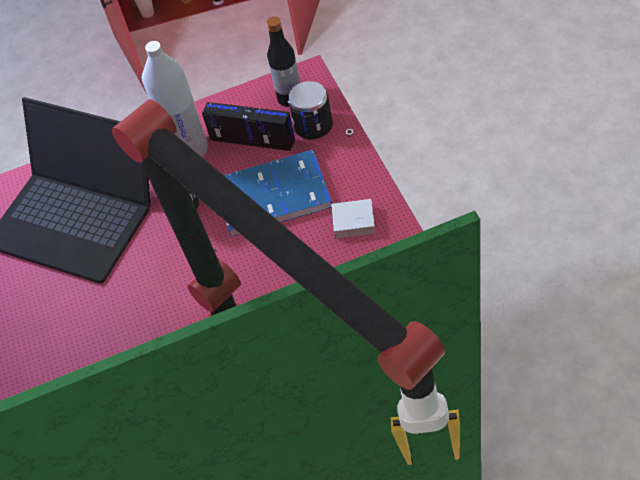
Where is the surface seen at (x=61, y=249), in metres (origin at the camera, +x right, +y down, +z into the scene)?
(-0.544, 0.020, 2.156)

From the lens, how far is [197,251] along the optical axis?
175.7 cm

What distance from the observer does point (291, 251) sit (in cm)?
149.1

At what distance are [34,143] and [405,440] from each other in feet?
3.685

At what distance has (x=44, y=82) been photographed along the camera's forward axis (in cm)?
381.3

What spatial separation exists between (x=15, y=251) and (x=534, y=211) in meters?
1.660

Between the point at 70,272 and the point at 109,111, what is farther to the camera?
the point at 109,111

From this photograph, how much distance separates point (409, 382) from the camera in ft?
4.751

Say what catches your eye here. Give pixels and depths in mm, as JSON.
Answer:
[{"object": "jar", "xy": [310, 110], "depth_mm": 2187}]

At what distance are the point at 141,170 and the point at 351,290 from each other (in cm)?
82.2

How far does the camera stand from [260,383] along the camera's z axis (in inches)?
71.66

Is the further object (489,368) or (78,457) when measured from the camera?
(489,368)

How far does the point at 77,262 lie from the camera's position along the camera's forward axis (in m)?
2.130

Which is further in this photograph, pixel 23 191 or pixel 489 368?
pixel 489 368

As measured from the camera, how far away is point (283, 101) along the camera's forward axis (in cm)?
232.0

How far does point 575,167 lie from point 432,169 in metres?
0.453

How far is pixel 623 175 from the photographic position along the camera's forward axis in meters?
3.219

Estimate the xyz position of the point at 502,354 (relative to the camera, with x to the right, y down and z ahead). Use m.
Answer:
(0.517, 0.325, 2.904)
